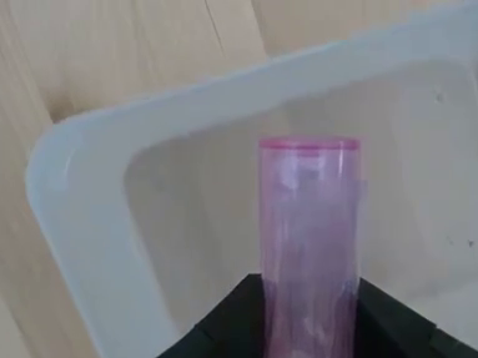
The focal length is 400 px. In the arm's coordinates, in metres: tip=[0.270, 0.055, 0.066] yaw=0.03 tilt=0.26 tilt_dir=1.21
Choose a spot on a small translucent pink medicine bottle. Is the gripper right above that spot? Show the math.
Small translucent pink medicine bottle: at (306, 237)
Going straight down, the gripper lands at: (306, 292)
Error right in the picture ≈ -0.003 m
Error up in the picture ≈ 0.018 m
Picture right, in the arm's axes = (cos(yaw), sin(yaw)) = (cos(0.03), sin(0.03)) = (1.000, 0.030)
Picture up, in the arm's axes = (-sin(yaw), cos(yaw)) = (-0.030, 1.000)
Move = error right × picture right + error up × picture up = -0.003 × (1.000, 0.030) + 0.018 × (-0.030, 1.000) = (-0.004, 0.018) m
Goal = tip + move = (0.270, 0.055) + (-0.004, 0.018) = (0.266, 0.073) m
Length of the move = √((-0.004)² + 0.018²) = 0.018 m
Lined up (within 0.02 m)? 0.018 < 0.02, so yes
